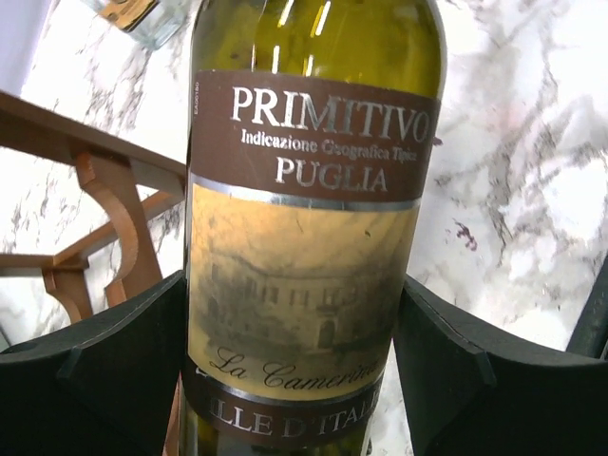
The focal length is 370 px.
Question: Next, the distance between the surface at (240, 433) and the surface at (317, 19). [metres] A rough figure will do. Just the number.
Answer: 0.11

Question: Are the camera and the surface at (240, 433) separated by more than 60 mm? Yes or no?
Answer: Yes.

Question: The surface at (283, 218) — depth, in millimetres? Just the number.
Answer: 92

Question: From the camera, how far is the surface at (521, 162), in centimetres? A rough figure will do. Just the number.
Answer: 29

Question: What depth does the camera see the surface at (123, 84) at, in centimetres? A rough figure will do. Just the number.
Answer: 45

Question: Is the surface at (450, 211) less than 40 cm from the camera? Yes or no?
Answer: Yes.

